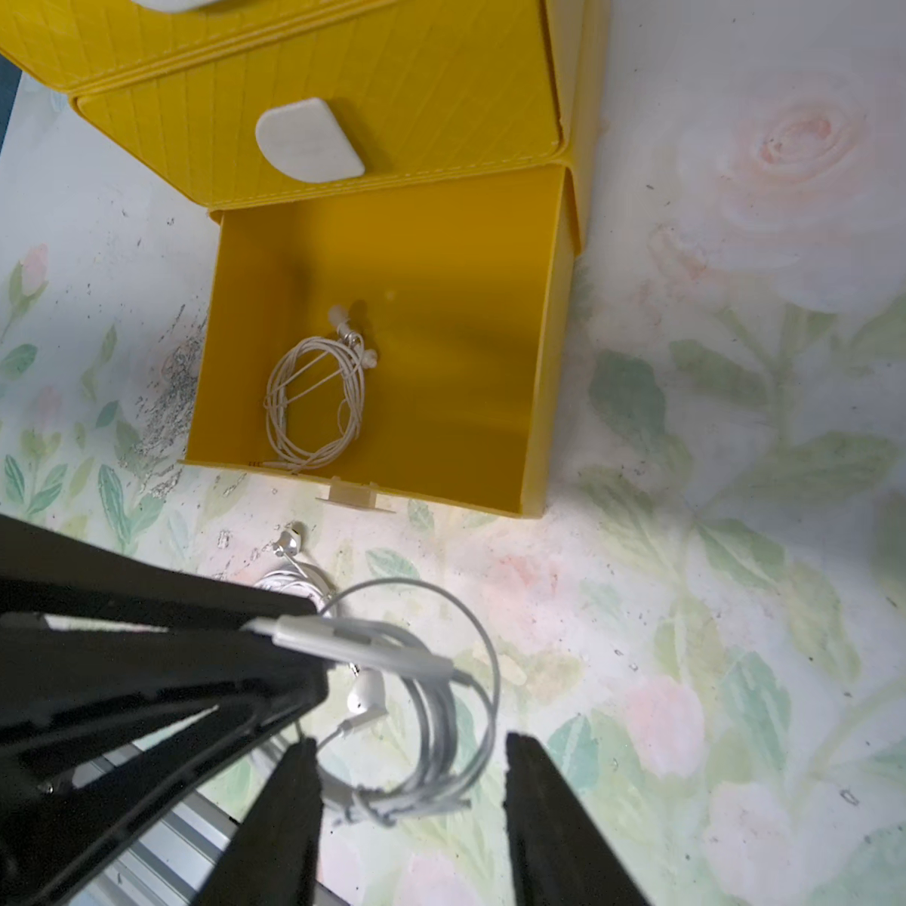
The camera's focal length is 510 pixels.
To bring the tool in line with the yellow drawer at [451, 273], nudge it right.
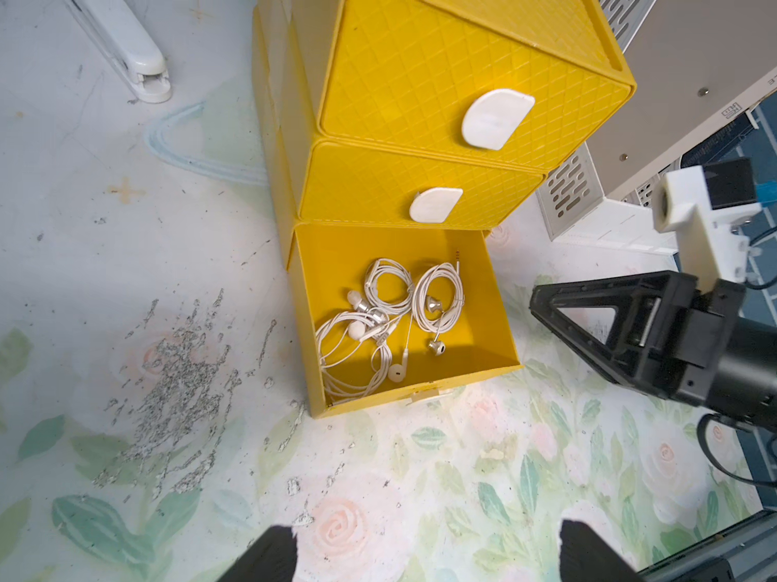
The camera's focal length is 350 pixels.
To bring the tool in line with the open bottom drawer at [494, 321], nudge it right.
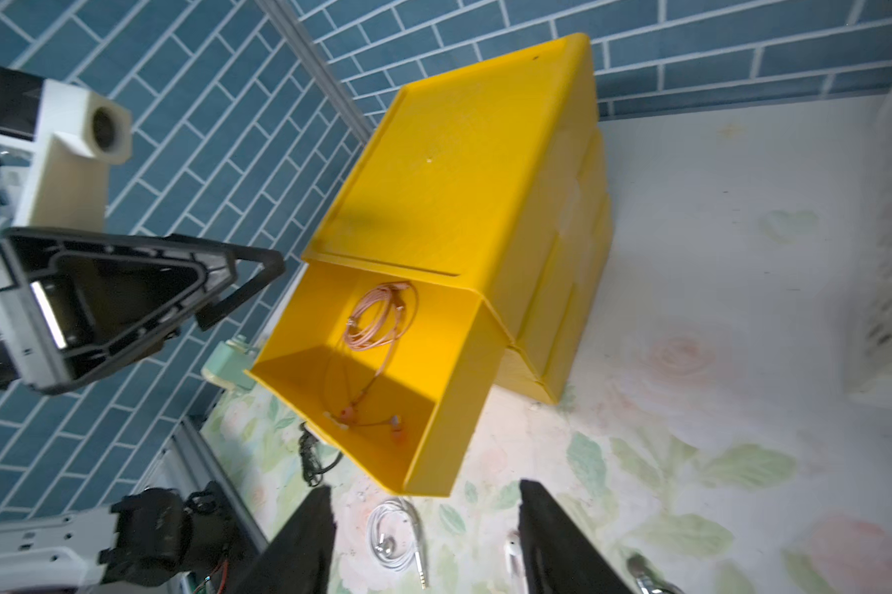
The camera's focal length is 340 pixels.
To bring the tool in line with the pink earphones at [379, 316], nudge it left.
